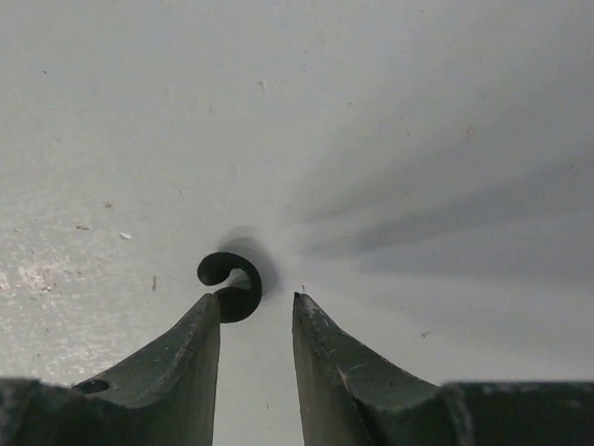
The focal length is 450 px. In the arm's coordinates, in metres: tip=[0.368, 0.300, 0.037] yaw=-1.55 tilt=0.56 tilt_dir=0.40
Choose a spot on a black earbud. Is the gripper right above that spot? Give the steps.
Black earbud: at (239, 297)
Where the gripper would land: (268, 275)
Offset right in the image ≈ -0.010 m
Offset up in the image ≈ -0.009 m
Image right, in the arm's axes = (cos(yaw), sin(yaw)) = (cos(-1.55), sin(-1.55)) = (0.021, -1.000)
Image up, in the arm's axes = (-sin(yaw), cos(yaw)) = (1.000, 0.021)
Move = offset right × image right + offset up × image up = -0.010 × (0.021, -1.000) + (-0.009) × (1.000, 0.021) = (-0.009, 0.010) m
New position = tip + move = (0.368, 0.300) + (-0.009, 0.010) = (0.359, 0.310) m
Length of the move = √((-0.009)² + 0.010²) = 0.013 m
Lined up (within 0.02 m)? 0.013 < 0.02, so yes
